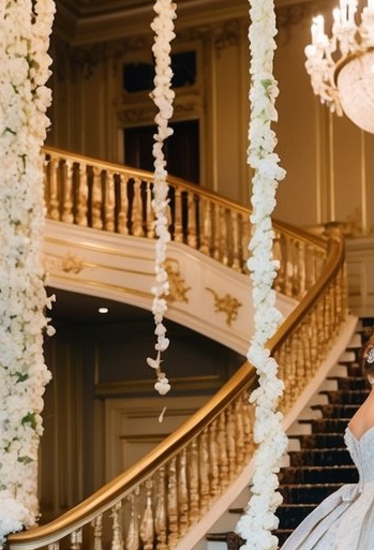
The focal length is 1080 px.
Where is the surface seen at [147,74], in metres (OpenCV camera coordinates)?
(-0.48, -2.44, 13.51)

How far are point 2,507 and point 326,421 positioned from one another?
11.5 ft

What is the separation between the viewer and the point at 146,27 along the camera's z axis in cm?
1361

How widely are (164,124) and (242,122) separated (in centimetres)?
833

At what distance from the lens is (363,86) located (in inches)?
294

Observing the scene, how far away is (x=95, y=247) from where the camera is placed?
10038 mm

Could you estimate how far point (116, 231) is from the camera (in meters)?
10.2

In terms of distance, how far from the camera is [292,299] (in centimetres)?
1021

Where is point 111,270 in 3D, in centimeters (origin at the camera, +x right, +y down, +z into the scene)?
(-69, -3, 1010)

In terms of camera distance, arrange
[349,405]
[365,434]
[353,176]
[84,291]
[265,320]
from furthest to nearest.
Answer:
[353,176]
[84,291]
[349,405]
[365,434]
[265,320]

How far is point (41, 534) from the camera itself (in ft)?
16.9

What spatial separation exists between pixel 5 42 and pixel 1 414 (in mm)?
1873

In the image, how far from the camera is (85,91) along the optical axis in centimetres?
1382

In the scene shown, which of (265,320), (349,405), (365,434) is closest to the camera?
(265,320)

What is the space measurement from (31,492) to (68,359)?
25.0 feet

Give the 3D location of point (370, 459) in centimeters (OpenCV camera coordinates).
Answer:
(71, 71, 410)

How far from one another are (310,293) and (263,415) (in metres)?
5.22

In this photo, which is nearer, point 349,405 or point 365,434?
point 365,434

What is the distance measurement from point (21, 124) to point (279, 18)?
7.65 meters

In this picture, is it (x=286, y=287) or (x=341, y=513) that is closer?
(x=341, y=513)

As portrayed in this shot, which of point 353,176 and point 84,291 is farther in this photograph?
point 353,176

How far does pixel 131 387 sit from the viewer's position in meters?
12.7

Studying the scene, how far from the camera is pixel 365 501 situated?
392 centimetres
